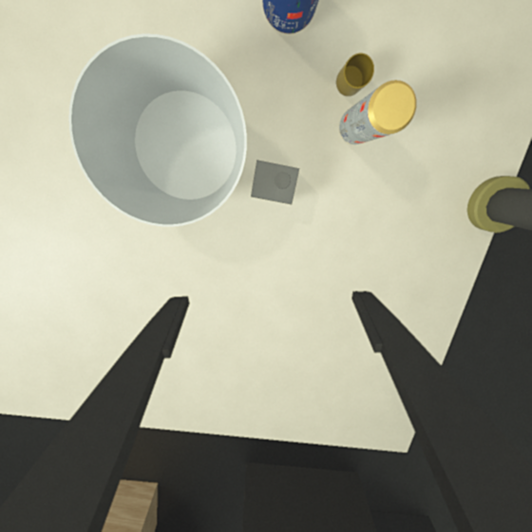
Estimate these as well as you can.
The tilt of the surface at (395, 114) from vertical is 90°.
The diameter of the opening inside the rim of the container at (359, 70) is 38 mm.
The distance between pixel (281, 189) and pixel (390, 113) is 159 mm.
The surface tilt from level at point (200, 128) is 0°.
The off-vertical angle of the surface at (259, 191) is 90°.
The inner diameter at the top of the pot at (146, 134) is 197 mm.
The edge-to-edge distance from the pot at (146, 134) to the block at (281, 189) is 22 mm.
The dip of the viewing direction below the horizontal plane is 72°.
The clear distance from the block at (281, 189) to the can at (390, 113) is 84 mm.
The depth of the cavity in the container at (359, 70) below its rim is 42 mm.
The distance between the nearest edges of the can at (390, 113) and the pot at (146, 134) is 137 mm.
